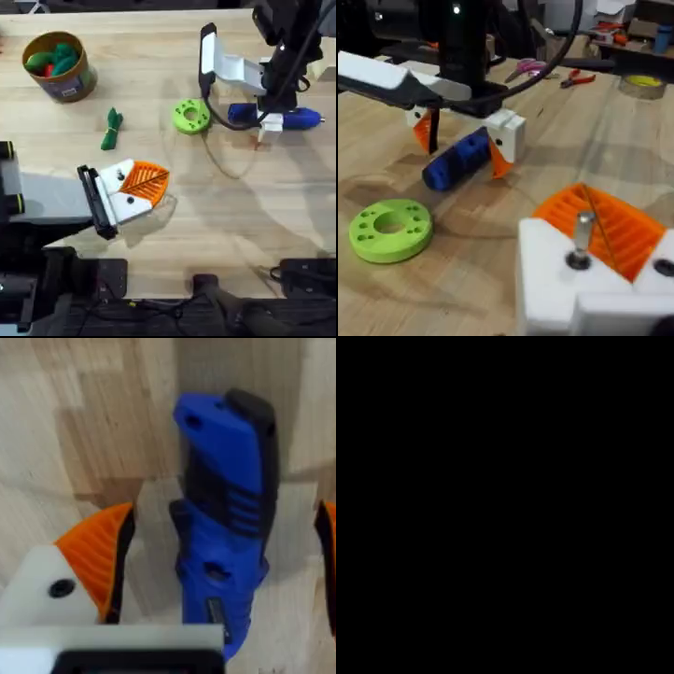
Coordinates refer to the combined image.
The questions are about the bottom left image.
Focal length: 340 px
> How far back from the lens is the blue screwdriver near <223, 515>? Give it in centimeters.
18.6 centimeters from the camera.
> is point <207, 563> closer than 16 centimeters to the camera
No
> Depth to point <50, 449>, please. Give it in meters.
Estimated at 0.193 meters.
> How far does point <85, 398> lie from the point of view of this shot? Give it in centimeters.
17.4 centimeters or so.
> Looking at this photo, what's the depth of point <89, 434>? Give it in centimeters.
Depth: 18.5 centimeters.
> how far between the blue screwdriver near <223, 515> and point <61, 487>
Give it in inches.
About 3.8 inches.
